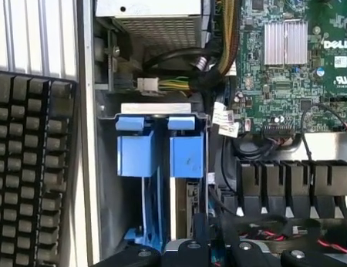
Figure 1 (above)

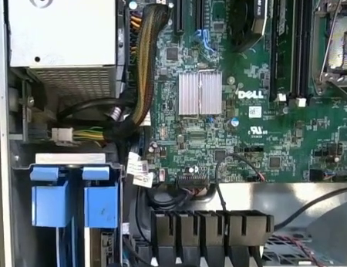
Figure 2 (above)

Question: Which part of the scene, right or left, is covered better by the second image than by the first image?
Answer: Right

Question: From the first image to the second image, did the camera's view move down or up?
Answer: Up

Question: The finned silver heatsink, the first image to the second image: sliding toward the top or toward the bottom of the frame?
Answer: Toward the bottom

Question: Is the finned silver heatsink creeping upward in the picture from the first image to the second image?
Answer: No

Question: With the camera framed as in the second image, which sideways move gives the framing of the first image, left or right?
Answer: Left

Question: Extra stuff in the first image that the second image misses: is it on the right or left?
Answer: Left

